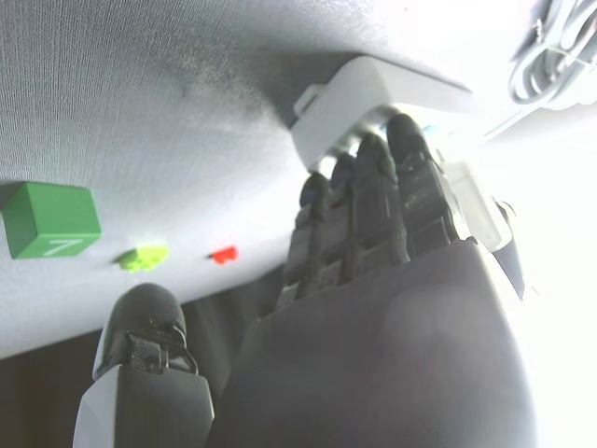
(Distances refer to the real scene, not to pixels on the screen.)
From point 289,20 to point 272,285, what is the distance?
0.951 meters

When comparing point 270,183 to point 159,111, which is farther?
point 270,183

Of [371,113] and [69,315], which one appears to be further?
[69,315]

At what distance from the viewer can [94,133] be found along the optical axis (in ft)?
0.426

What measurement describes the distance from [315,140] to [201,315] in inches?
31.03

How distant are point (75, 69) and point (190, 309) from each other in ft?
2.675

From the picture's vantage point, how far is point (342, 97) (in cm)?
15.6

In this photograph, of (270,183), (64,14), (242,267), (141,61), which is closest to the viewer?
(64,14)

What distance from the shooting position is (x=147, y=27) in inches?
3.85

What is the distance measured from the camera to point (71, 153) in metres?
0.135

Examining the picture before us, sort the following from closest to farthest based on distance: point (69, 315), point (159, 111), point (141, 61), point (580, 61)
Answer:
1. point (141, 61)
2. point (159, 111)
3. point (580, 61)
4. point (69, 315)

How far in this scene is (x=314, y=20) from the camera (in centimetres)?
12.4

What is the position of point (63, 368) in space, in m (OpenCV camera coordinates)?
(-0.493, 0.266, 0.581)

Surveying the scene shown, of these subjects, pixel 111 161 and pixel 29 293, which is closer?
pixel 111 161

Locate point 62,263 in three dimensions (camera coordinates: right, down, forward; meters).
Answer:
(-0.207, 0.026, 0.245)

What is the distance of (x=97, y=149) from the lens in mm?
140

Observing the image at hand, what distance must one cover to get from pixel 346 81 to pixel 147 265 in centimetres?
25.9

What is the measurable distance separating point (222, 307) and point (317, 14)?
0.871 metres

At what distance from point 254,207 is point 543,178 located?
46.3 cm

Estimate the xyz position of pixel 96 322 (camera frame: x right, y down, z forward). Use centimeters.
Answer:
(-40.8, 16.8, 55.8)

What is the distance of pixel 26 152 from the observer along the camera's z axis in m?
0.122

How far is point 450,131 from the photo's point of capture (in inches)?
8.45

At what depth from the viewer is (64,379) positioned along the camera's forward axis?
1.889 feet
